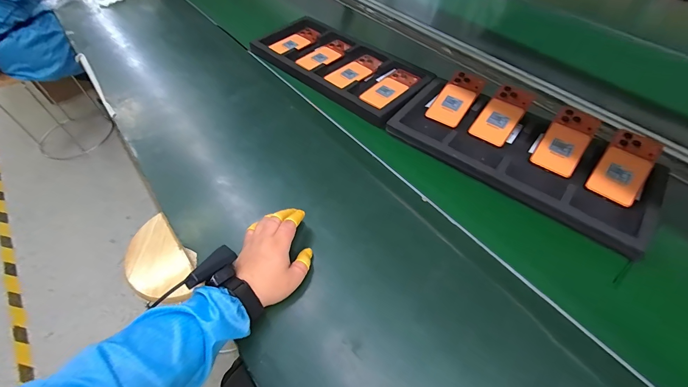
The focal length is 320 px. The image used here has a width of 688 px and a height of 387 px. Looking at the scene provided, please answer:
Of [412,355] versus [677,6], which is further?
[677,6]

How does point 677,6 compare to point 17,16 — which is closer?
point 17,16

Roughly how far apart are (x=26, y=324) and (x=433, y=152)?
1606 mm

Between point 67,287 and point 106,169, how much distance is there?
1.835 ft

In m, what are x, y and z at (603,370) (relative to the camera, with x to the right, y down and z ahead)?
(0.342, 0.233, 0.415)

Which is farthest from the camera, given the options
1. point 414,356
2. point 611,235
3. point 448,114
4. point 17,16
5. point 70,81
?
point 70,81

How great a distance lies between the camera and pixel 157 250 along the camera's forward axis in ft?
2.87

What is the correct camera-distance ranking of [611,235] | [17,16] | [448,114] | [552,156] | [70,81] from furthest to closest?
1. [70,81]
2. [17,16]
3. [448,114]
4. [552,156]
5. [611,235]

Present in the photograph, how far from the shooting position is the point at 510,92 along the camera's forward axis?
0.71 metres

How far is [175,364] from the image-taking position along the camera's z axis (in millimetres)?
347

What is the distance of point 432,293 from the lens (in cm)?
49.7

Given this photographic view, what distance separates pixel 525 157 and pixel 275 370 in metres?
0.59

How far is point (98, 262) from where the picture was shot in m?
1.33

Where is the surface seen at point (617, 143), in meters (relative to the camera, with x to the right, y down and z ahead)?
(0.530, -0.097, 0.611)

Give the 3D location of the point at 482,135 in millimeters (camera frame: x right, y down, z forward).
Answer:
(292, -123, 666)

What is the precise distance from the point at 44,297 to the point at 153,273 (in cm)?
82.3

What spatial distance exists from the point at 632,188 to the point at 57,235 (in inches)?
77.43

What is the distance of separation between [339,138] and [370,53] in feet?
1.04

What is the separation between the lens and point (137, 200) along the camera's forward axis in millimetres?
1486

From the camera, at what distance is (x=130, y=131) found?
28.63 inches

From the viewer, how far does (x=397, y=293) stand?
0.49m

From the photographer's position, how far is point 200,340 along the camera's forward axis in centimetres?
37.7
